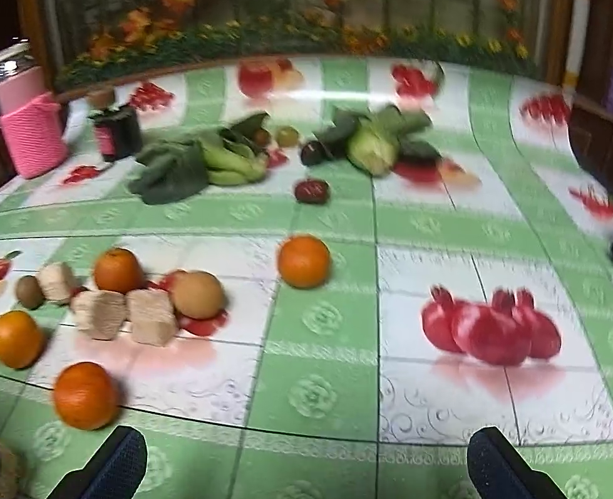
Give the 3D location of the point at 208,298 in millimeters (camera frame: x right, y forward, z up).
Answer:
(-51, 193, -24)

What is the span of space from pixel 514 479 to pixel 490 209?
0.906ft

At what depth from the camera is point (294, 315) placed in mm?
206

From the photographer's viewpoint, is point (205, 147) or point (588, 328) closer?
point (588, 328)

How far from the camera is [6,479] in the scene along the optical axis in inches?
4.29

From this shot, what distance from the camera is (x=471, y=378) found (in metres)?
0.17

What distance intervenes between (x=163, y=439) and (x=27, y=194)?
1.296 feet

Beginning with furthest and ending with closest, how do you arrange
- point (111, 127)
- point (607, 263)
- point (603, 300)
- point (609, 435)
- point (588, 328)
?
point (111, 127) → point (607, 263) → point (603, 300) → point (588, 328) → point (609, 435)

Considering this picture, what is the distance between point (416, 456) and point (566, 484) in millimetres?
75

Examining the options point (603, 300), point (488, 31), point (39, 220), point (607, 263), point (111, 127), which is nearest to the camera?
point (603, 300)

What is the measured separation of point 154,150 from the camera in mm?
350

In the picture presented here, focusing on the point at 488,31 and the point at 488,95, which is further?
the point at 488,31

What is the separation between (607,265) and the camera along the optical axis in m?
0.25

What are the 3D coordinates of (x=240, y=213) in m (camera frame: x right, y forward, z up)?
(-0.050, 0.295, 0.029)

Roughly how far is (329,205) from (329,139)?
0.08 meters

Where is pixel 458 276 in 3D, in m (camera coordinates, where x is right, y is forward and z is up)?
(0.097, 0.232, -0.015)

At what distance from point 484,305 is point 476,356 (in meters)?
0.04

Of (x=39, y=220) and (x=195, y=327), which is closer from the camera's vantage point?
(x=195, y=327)

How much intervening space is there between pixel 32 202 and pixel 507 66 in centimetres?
135.3

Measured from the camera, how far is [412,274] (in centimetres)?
23.4

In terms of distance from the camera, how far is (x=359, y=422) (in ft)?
0.50

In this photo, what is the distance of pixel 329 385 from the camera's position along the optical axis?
17.0 cm

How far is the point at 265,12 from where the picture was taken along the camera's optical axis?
1.10 metres
